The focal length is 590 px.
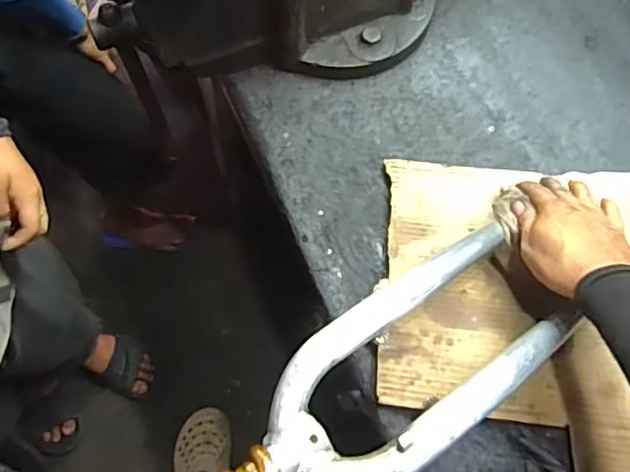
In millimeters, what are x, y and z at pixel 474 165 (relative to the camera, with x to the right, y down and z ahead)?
(190, -89, 721)

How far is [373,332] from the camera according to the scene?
1.792 ft

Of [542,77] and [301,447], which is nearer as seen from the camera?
[301,447]

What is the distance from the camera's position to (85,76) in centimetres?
105.0

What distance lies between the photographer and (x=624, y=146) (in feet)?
2.412

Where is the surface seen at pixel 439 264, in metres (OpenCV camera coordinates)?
(0.120, 0.024, 0.596)

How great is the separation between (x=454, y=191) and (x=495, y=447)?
0.269m

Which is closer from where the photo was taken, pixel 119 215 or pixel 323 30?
pixel 323 30

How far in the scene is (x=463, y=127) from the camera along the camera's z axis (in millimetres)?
739

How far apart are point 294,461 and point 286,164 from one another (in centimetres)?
34.8

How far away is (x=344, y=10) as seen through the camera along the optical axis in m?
0.693

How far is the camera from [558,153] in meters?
0.729

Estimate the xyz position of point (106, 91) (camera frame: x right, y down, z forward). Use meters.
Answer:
(-0.418, -0.293, 1.133)

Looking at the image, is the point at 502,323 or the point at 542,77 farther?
the point at 542,77

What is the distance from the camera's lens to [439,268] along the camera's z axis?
0.593m

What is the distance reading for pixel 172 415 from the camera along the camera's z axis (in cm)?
157.0

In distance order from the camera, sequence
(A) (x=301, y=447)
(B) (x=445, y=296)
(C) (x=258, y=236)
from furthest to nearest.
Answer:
1. (C) (x=258, y=236)
2. (B) (x=445, y=296)
3. (A) (x=301, y=447)

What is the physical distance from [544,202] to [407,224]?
0.147 m

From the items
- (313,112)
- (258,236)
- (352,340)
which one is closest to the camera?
(352,340)

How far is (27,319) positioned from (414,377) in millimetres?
491

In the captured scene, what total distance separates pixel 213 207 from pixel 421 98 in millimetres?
890

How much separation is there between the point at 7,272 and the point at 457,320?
20.23 inches

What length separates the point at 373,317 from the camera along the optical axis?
55.2 cm
